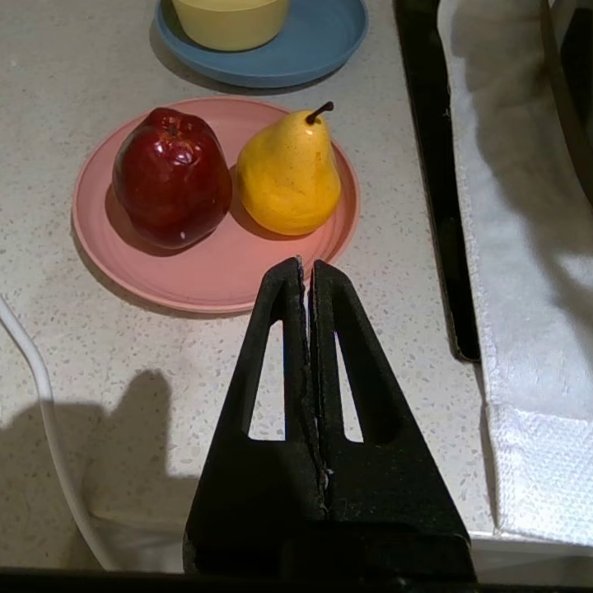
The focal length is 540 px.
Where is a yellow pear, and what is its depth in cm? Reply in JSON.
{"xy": [288, 171], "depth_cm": 33.4}
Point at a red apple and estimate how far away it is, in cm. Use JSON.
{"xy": [170, 179], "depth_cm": 31.7}
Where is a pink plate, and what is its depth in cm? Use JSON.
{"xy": [200, 278], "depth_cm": 36.1}
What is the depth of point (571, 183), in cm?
40.5
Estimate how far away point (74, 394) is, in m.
0.322
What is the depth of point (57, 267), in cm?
37.0
